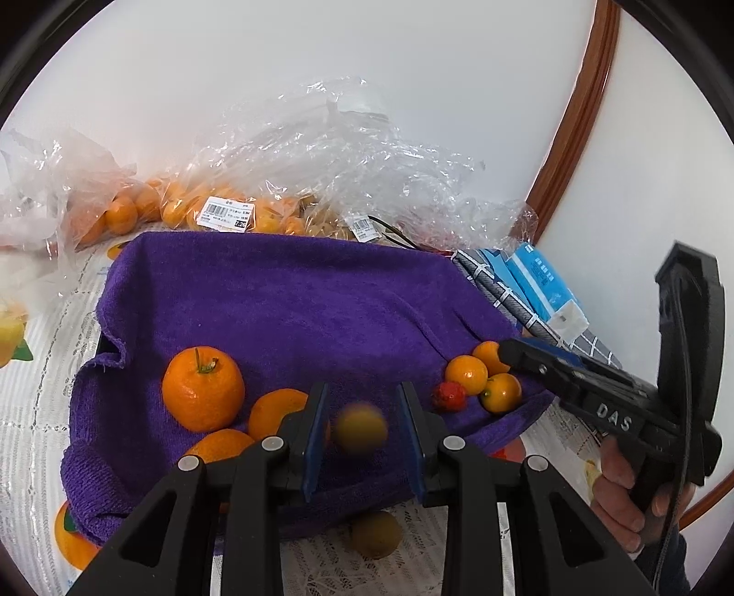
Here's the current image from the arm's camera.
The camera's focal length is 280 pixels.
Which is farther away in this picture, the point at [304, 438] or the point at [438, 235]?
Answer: point at [438, 235]
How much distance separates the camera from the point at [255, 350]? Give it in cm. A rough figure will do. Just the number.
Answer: 17
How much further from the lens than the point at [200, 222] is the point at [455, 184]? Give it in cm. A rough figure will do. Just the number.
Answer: 16
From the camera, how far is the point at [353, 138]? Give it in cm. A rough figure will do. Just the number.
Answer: 33
